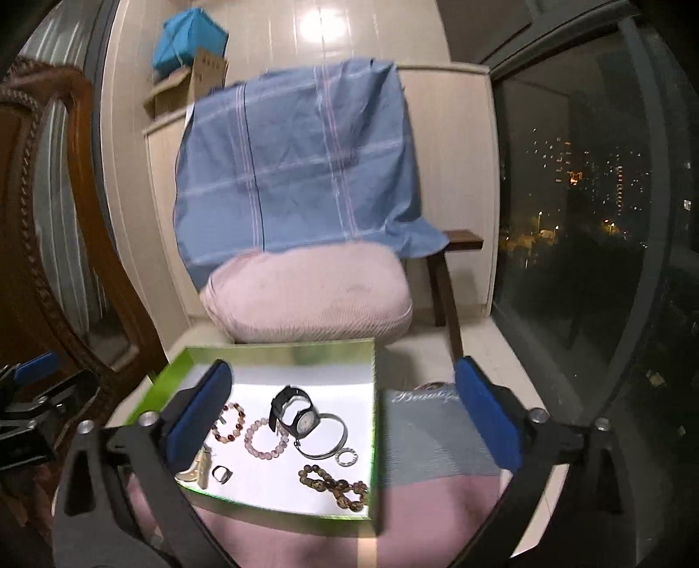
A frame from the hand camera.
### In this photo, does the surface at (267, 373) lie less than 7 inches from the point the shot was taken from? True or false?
false

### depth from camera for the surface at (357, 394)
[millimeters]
311 millimeters

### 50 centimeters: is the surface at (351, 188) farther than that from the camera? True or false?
true

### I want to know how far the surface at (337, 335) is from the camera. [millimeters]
352 millimeters

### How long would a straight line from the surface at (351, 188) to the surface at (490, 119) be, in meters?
0.64 meters

